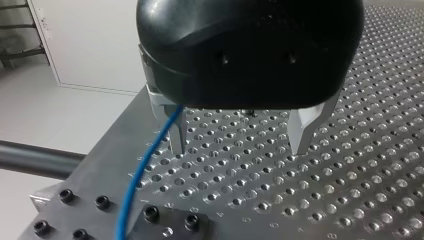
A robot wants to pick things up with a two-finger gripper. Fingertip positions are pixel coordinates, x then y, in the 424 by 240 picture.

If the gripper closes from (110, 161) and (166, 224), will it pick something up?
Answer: No

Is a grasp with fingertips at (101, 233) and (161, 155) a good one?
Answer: Yes

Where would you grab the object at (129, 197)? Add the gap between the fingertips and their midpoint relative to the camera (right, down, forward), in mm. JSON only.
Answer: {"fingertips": [[101, 220], [166, 157]], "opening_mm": 76, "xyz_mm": [-62, 48, 246]}

